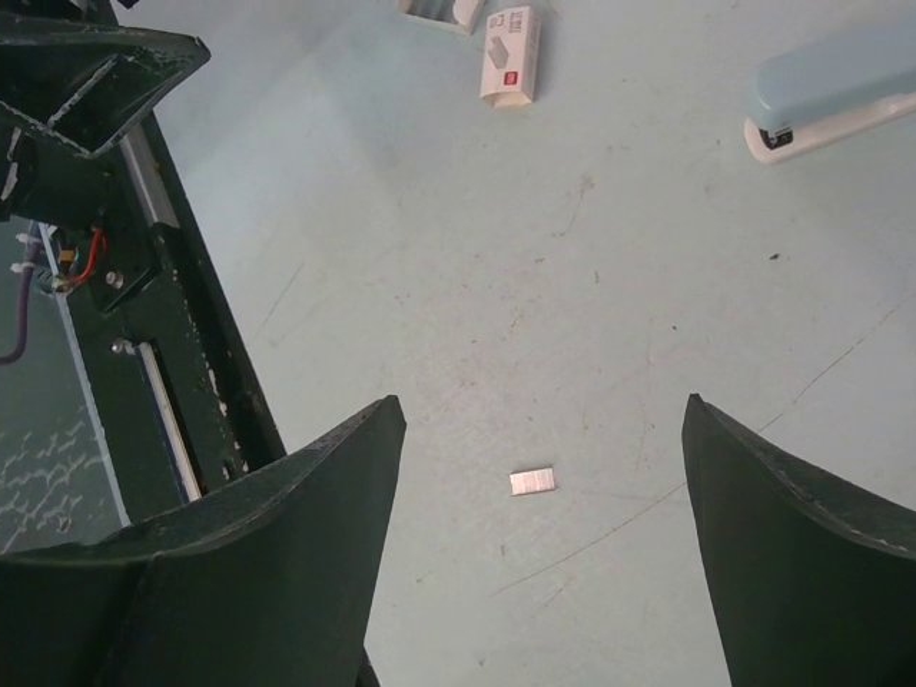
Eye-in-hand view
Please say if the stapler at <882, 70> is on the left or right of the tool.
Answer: Right
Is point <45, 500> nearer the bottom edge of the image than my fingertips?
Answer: Yes
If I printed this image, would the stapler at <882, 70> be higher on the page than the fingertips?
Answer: Yes
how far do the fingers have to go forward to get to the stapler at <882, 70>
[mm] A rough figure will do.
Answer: About 176 millimeters
